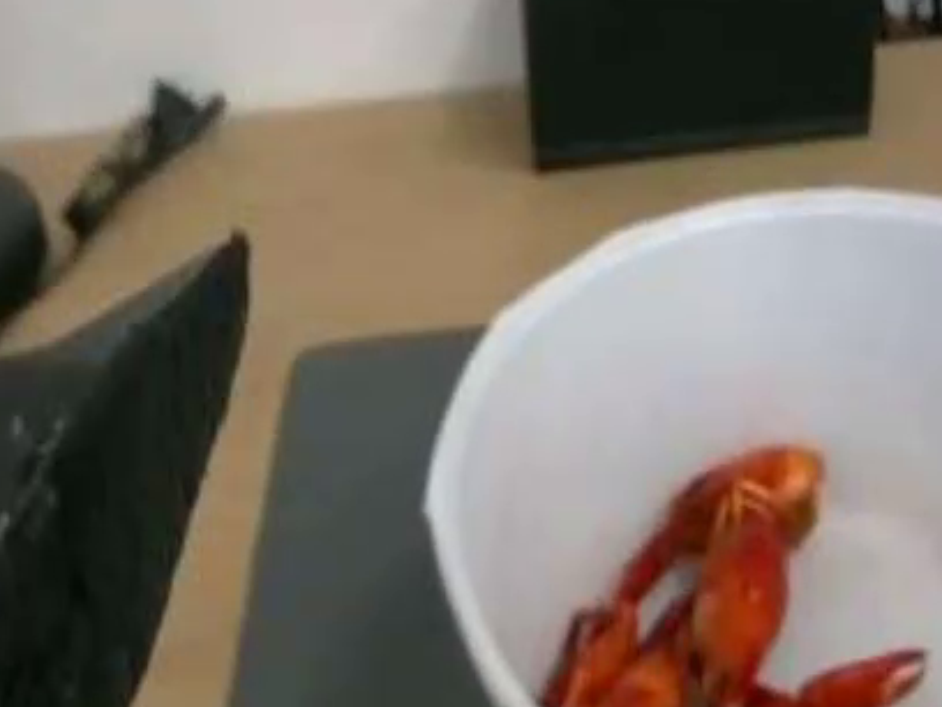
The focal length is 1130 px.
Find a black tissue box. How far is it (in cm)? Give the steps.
Location: (742, 42)
Opposite edges: (526, 32), (880, 7)
Apparent size = √((880 − 526)² + (32 − 7)²) = 355 px
Physical size ≈ 19.6 cm
Depth = focal length × physical size / apparent size = 1130 × 19.6 / 355 = 62.4 cm
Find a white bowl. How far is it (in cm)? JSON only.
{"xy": [917, 336], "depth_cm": 37.1}
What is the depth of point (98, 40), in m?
0.71
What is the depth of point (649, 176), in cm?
62.8
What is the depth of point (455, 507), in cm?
28.2
